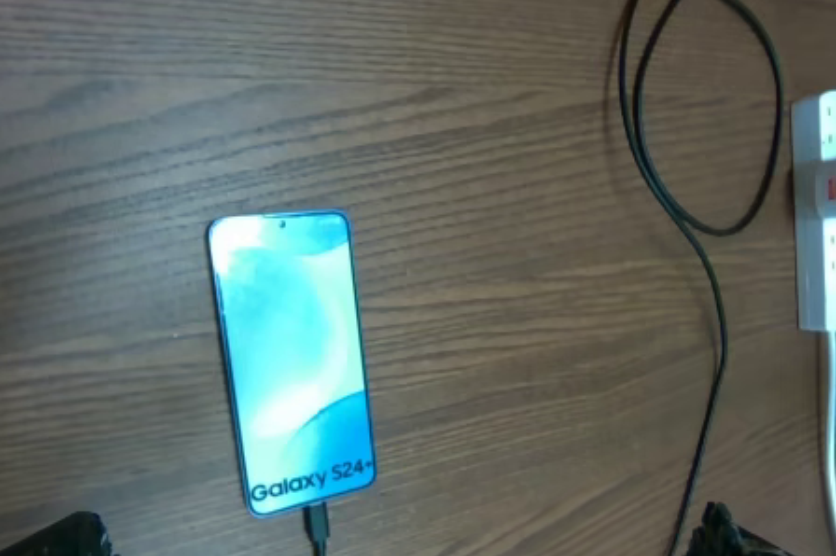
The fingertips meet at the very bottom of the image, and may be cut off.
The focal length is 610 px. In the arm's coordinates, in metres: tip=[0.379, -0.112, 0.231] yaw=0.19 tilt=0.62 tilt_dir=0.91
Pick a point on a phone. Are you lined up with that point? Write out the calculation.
Phone: at (280, 254)
Going straight down, the gripper lands at: (181, 372)
Gap right in the image ≈ 0.048 m
Gap up in the image ≈ 0.060 m
Image right, in the arm's axes = (cos(yaw), sin(yaw)) = (cos(0.19), sin(0.19)) = (0.982, 0.189)
Image up, in the arm's axes = (-sin(yaw), cos(yaw)) = (-0.189, 0.982)
Move = gap right · image right + gap up · image up = 0.048 · (0.982, 0.189) + 0.060 · (-0.189, 0.982) = (0.036, 0.068) m
Target = tip + move = (0.379, -0.112) + (0.036, 0.068) = (0.415, -0.044) m
Distance to move = √(0.036² + 0.068²) = 0.077 m
Lined up (within 0.02 m)? 0.077 ≥ 0.02, so no
